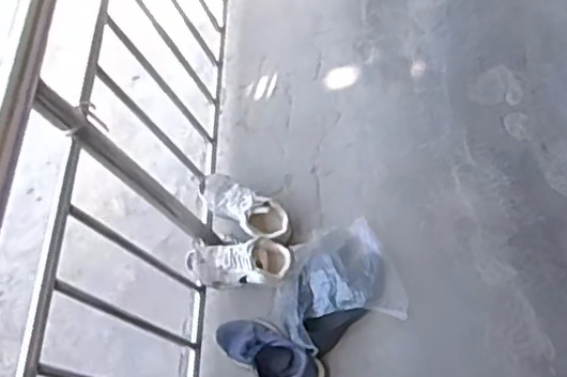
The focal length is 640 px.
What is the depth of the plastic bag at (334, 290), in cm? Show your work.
Opposite edges: (276, 318), (396, 273)
Actual span ≈ 31.3 cm
Apparent span = √((396 − 276)² + (318 − 273)²) = 128 px
Distance = focal length × actual span / apparent span = 640 × 31.3 / 128 = 156.5 cm
